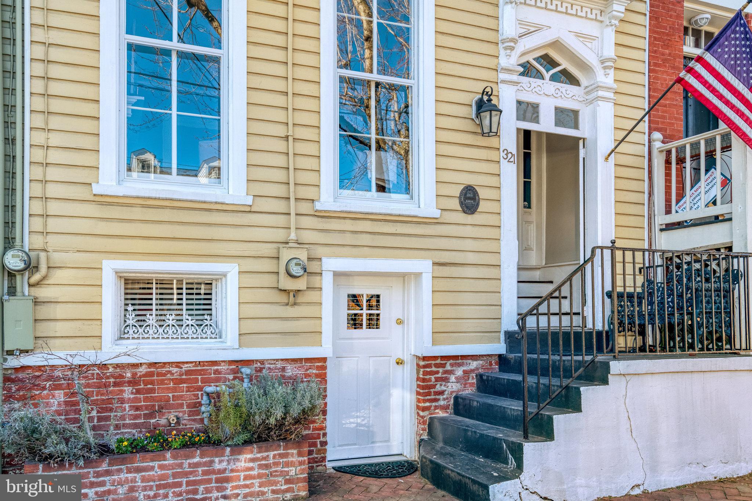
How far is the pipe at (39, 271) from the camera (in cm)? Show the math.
Edges: (40, 251), (36, 285)
Physical span ≈ 27.1 cm
Apparent span = √((40 − 36)² + (285 − 251)²) = 34 px
Focal length ≈ 560 px
Depth = focal length × physical span / apparent span = 560 × 27.1 / 34 = 446.4 cm
